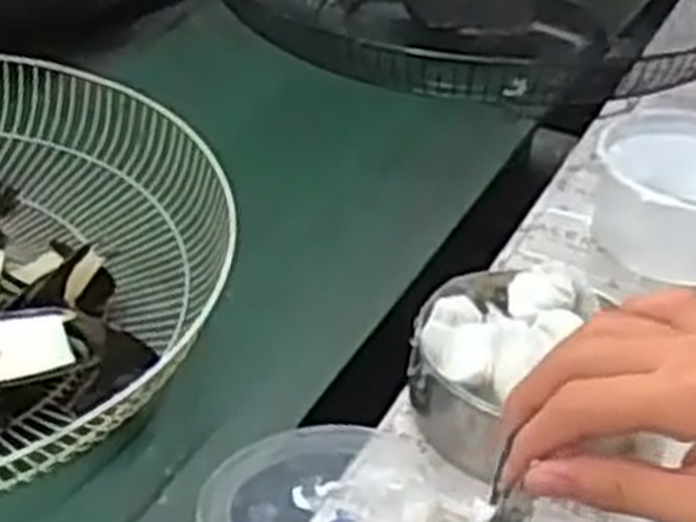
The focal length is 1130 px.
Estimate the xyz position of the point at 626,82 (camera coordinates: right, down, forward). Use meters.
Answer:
(0.204, -0.131, 0.873)

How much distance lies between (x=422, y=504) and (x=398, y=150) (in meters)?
0.356

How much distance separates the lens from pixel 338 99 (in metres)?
0.876

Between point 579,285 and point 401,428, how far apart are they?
126 mm

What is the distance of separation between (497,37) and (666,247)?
1.134 feet

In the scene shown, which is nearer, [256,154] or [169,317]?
[169,317]

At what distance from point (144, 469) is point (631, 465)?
0.920 ft

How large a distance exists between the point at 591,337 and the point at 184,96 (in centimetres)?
52.3

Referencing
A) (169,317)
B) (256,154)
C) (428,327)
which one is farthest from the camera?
(256,154)

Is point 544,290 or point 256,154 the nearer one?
point 544,290

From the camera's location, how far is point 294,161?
84.1 cm

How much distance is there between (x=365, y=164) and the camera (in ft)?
2.796

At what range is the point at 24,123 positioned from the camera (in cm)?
82.4

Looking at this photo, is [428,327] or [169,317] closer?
[428,327]

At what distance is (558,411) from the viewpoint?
1.375 ft

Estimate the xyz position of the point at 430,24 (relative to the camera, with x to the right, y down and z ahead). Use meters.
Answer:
(0.069, -0.203, 1.009)

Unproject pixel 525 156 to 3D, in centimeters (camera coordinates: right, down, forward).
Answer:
(13.9, -8.2, 92.6)

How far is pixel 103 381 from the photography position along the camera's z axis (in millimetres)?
596

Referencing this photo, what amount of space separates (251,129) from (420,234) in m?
0.150

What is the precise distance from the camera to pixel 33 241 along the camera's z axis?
74.5cm

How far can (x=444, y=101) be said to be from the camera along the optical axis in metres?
0.861

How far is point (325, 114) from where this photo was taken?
86.9 centimetres

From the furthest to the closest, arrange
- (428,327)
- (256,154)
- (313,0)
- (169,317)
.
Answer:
(313,0), (256,154), (169,317), (428,327)
